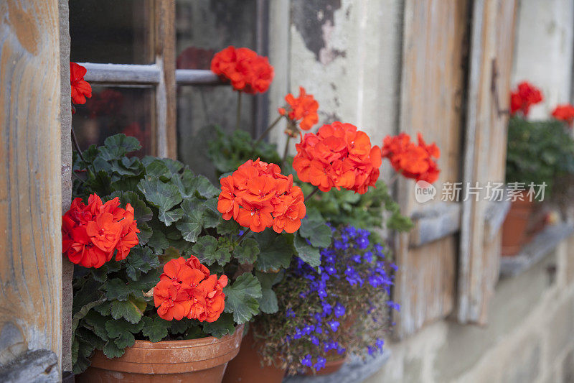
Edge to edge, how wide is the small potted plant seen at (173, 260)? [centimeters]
Looks like 39.3 centimeters.
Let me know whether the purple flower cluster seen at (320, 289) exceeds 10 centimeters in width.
Yes
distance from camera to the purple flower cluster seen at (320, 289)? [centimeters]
About 131.9 centimeters from the camera.
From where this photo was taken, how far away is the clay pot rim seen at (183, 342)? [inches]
I'd say 44.5 inches.
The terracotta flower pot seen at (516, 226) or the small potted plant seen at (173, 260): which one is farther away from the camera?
I think the terracotta flower pot.
